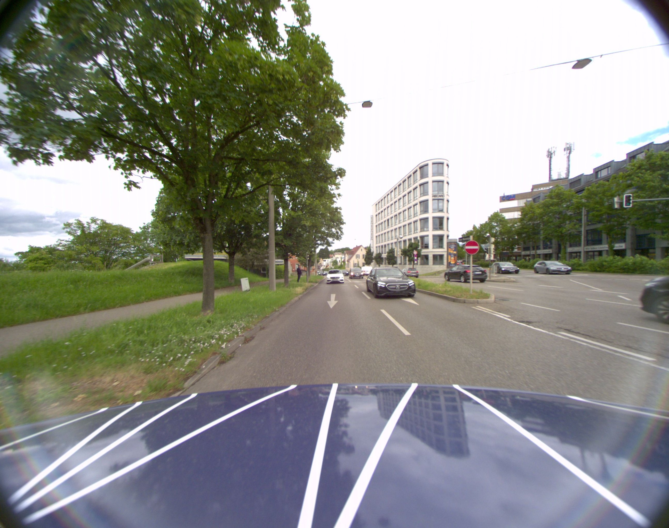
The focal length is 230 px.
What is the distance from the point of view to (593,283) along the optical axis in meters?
16.2

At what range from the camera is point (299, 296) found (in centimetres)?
1282

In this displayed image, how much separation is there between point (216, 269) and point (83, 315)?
16.0 m

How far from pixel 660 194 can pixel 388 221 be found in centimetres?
4545

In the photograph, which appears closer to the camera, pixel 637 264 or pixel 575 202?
pixel 637 264

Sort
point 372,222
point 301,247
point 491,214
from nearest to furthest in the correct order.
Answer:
point 301,247 < point 491,214 < point 372,222

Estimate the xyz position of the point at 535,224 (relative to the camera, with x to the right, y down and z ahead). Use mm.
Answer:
(40222, -8583, 47410)

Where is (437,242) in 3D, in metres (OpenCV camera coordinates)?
(23.63, -5.56, 54.65)

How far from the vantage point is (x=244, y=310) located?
822 centimetres

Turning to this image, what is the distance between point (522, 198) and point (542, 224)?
82.3ft

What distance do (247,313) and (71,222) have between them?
195ft

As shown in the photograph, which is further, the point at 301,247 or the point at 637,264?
the point at 637,264

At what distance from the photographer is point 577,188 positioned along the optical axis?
42716 millimetres

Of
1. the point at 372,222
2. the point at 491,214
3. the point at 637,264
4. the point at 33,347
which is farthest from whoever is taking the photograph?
the point at 372,222

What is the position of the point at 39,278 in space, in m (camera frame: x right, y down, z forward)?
(-11.19, 0.46, 8.88)

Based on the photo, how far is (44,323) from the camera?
6.65m

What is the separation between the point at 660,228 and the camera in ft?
82.9

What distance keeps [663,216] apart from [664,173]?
6202 millimetres

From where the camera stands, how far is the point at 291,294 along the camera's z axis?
42.7ft

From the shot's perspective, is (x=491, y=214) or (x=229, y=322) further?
(x=491, y=214)

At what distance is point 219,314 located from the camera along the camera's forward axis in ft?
24.6

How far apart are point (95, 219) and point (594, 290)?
2791 inches

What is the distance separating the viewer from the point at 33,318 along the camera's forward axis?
662 cm
